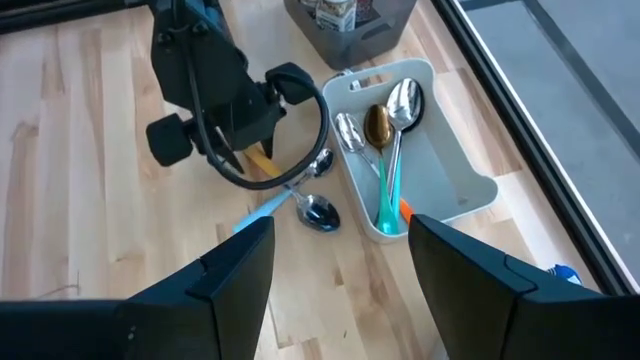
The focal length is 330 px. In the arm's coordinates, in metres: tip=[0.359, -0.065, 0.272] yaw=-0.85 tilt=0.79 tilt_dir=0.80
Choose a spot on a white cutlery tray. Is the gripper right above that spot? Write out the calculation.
White cutlery tray: pixel (455, 170)
Spot straight below the gripper: (346, 300)
Offset right in the picture ≈ 0.135 m
Offset up in the picture ≈ 0.143 m
Picture right, in the arm's axes = (cos(yaw), sin(yaw)) = (cos(-0.85), sin(-0.85)) = (0.660, -0.751)
Picture up, in the arm's axes = (-sin(yaw), cos(yaw)) = (0.751, 0.660)
Move = offset right * picture right + offset up * picture up = 0.135 * (0.660, -0.751) + 0.143 * (0.751, 0.660) = (0.196, -0.007) m
Target = tip + move = (0.359, -0.065) + (0.196, -0.007) = (0.555, -0.072) m
Distance to move = sqrt(0.196^2 + (-0.007)^2) = 0.196 m
Lined up (within 0.02 m)? 0.196 >= 0.02, so no
